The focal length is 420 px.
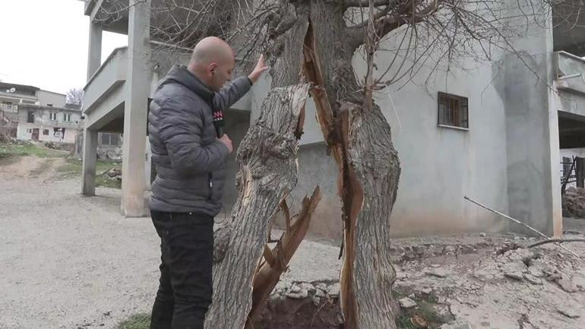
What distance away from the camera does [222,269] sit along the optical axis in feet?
8.71

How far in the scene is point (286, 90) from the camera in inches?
127

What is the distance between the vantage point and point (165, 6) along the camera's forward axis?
7266mm

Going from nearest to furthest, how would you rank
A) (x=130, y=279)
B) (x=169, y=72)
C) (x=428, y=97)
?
(x=169, y=72) < (x=130, y=279) < (x=428, y=97)

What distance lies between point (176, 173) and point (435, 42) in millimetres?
4346

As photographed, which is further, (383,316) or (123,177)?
(123,177)

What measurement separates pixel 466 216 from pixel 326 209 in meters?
3.12

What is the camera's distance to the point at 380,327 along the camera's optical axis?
304 cm

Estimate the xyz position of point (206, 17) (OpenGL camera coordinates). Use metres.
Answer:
(-1.28, 2.19, -6.20)

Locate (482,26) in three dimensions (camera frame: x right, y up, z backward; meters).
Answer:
(2.40, 1.75, -5.28)

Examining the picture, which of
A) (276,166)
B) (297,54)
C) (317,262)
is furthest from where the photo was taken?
(317,262)

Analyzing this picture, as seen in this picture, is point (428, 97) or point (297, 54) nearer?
point (297, 54)

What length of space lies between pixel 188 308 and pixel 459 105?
8324 mm

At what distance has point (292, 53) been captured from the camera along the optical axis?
3717 mm

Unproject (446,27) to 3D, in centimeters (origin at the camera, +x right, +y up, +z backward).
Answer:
(187, 166, -506)

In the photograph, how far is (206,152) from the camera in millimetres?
2107

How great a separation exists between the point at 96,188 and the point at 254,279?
14.6 metres

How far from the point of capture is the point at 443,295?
4.76m

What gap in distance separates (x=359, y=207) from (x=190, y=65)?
5.31 feet

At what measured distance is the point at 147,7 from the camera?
8.46 meters

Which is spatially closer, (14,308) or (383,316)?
(383,316)

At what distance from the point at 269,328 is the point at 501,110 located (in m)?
8.10

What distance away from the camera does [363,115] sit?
3316mm
